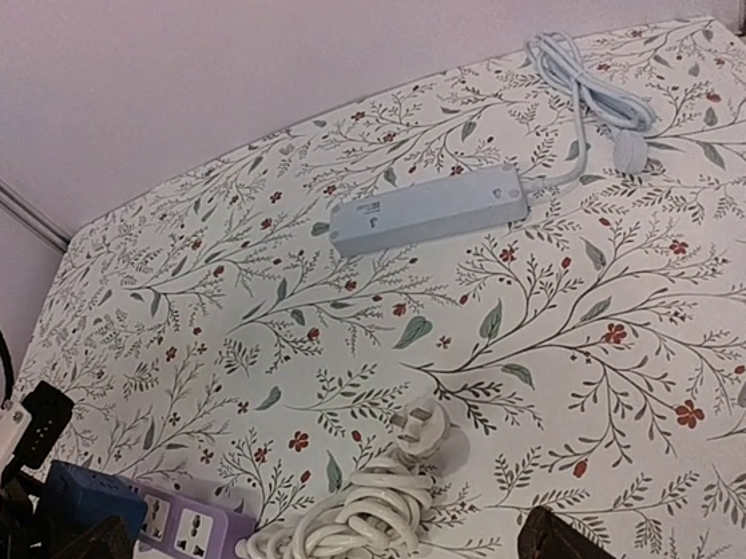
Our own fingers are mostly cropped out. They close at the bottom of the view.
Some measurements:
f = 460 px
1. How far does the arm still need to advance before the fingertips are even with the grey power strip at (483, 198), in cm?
28.0cm
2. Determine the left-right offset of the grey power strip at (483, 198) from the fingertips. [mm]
right 129mm
